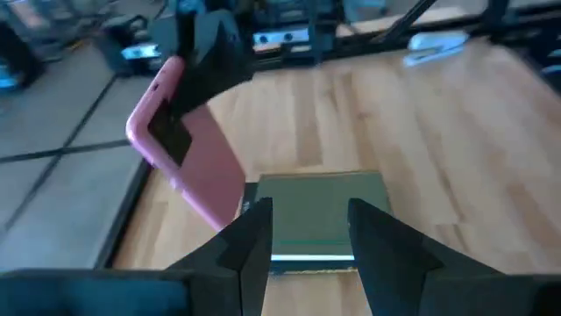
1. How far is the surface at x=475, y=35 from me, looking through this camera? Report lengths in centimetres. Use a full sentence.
The depth of the surface at x=475, y=35 is 64.0 cm.
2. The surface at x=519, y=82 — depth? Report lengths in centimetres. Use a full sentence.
As far as I can tell, the surface at x=519, y=82 is 52.8 cm from the camera.
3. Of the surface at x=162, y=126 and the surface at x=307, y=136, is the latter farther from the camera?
yes
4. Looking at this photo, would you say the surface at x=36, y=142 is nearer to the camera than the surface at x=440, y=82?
no
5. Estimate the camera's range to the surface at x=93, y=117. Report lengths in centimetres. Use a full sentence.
The distance between the camera and the surface at x=93, y=117 comes out to 207.2 cm.
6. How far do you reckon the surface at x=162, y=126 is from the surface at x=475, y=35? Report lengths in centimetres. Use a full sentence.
Between the surface at x=162, y=126 and the surface at x=475, y=35, the distance is 74.2 cm.
